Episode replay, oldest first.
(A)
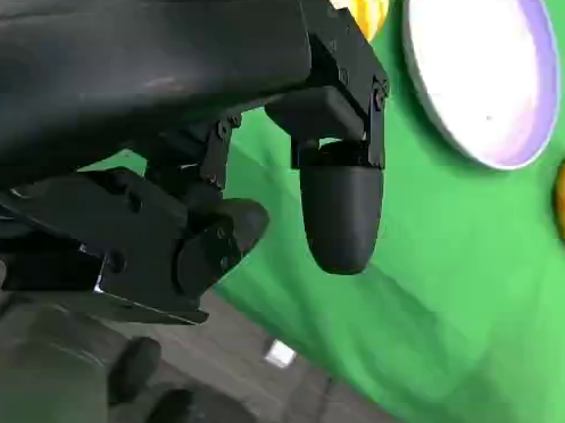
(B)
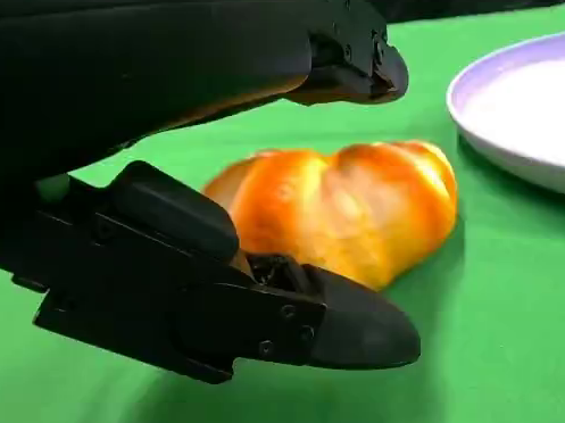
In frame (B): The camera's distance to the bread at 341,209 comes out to 0.145 m.
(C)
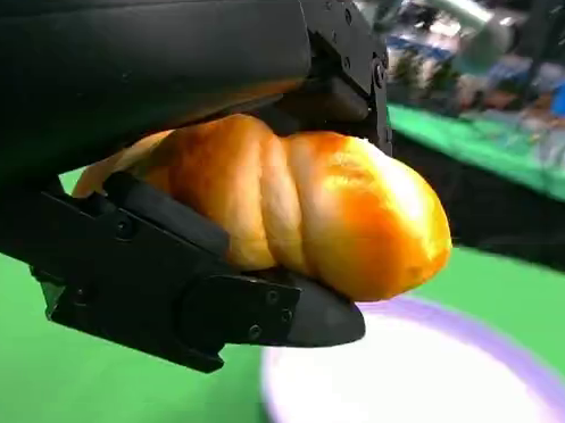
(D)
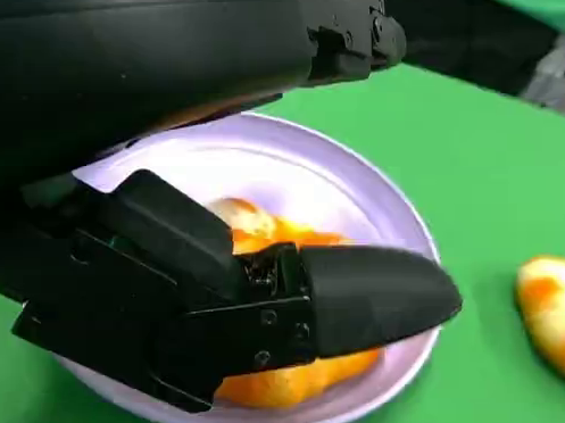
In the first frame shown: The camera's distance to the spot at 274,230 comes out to 0.263 m.
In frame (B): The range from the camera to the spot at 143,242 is 0.082 m.
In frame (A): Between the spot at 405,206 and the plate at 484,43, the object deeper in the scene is the plate at 484,43.
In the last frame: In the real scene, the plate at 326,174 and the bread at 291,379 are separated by 0.160 m, point to point.
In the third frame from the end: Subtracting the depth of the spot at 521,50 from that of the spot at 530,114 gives -0.040 m.
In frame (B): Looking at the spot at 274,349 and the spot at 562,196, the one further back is the spot at 562,196.
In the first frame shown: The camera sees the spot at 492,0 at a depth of 0.384 m.
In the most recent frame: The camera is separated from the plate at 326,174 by 0.294 m.
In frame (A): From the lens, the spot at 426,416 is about 0.320 m away.
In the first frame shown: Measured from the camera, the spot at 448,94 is 0.348 m away.
